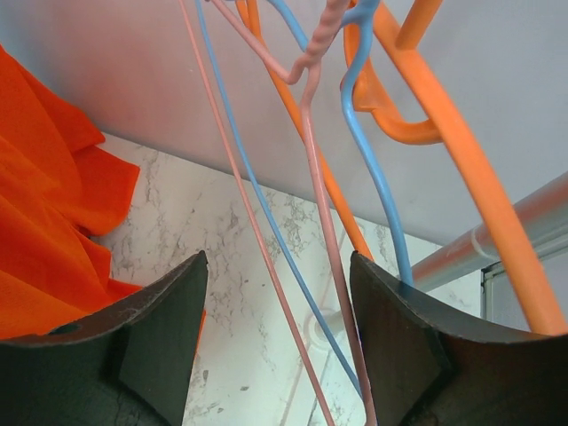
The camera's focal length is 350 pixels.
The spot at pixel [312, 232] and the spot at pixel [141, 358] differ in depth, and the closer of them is the spot at pixel [141, 358].
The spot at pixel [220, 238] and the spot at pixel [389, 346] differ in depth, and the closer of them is the spot at pixel [389, 346].
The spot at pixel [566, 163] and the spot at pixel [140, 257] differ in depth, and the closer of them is the spot at pixel [566, 163].
